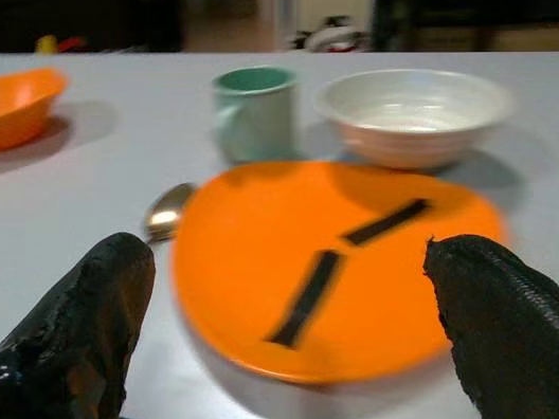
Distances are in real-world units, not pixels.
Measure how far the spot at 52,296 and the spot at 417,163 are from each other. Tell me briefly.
14 inches or so.
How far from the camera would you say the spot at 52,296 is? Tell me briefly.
3 inches.
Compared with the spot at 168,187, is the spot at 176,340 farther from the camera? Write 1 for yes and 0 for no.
0
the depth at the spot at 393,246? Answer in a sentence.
It's 12 inches away.
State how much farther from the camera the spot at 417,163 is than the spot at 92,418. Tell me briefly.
Around 12 inches deeper.
